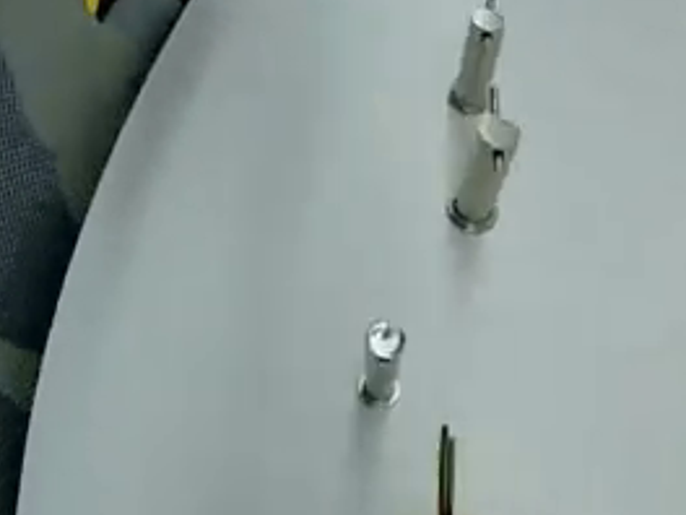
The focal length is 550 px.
**how far is pixel (323, 48) from pixel (261, 279) in real life
(Unit: centimeters)**
17.0 centimetres.

**In this picture, how far from the camera is pixel (102, 217), in centimeters?**
28.2 centimetres.

**In terms of depth, which comes first from the camera: pixel (539, 479) or pixel (198, 136)?**
Pixel (539, 479).

**is pixel (323, 48) closer than 70 centimetres to the camera**
Yes.

**What's the spatial distance between pixel (510, 409) and pixel (107, 308), in centimeters?**
19.8 centimetres.

